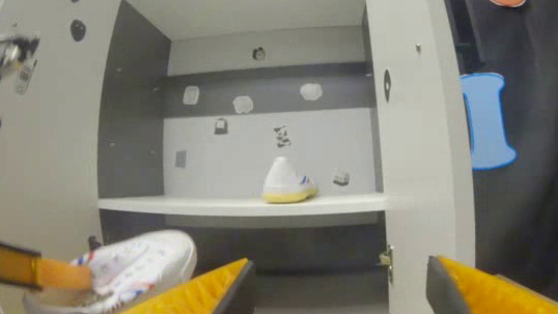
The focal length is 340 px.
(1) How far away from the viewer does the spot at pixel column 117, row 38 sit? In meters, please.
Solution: Close to 0.590 meters.
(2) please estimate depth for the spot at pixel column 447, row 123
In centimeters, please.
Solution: About 19.3 centimeters.
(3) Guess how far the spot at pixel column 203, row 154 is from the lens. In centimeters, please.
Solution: I'd estimate 82.7 centimeters.
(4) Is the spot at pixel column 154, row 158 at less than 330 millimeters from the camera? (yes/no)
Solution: No
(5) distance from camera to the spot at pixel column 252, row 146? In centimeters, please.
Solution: Roughly 80.5 centimeters from the viewpoint.
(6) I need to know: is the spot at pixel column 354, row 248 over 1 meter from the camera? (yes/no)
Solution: No
